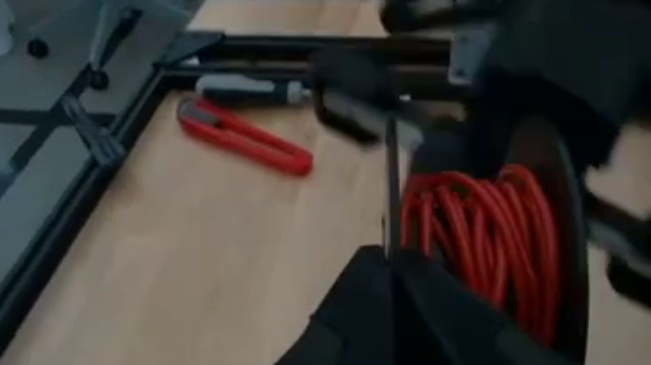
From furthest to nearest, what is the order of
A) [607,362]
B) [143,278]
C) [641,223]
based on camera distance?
[143,278] → [607,362] → [641,223]

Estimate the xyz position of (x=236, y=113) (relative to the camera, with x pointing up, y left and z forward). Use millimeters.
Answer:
(66, 84, 551)

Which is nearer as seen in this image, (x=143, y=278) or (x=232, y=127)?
(x=143, y=278)

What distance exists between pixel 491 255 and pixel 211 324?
1.005 ft

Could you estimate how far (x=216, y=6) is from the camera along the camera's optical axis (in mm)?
705

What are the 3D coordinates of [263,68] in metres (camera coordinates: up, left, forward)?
(0.113, 0.061, 0.571)

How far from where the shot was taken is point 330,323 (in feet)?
0.242

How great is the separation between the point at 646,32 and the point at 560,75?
2.8 centimetres

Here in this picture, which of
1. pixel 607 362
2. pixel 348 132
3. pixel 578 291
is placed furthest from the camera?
pixel 607 362

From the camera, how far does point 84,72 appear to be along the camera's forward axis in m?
2.061

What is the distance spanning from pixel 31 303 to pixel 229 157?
19.0 cm

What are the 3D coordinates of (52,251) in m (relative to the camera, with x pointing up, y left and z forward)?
(-0.053, 0.206, 0.444)

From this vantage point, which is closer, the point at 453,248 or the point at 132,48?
the point at 453,248

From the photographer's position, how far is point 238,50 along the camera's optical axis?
601mm

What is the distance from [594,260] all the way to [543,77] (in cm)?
26.2

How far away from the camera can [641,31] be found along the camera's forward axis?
6.61 inches

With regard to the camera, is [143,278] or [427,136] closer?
[427,136]

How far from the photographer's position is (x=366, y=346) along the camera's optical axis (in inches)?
2.67

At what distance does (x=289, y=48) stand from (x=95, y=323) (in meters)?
0.321

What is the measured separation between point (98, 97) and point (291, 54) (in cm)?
156.1

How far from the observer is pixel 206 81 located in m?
0.550

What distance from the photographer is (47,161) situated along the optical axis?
1781mm

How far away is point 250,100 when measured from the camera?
21.37 inches
